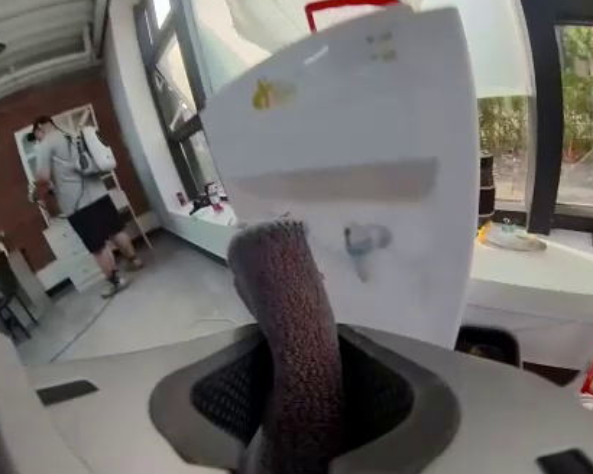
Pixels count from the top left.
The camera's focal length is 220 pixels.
Could you estimate how far the spot at pixel <399, 324> is from the camera, in millimeters?
262
the spot at pixel <352, 218> vs the spot at pixel <505, 181>, which is further away
spot at pixel <505, 181>
Range to the spot at pixel <353, 216>, in millimeters?
210
Okay, how far behind the spot at pixel <255, 117> does the spot at pixel <384, 308> sit, in millimeters?
65
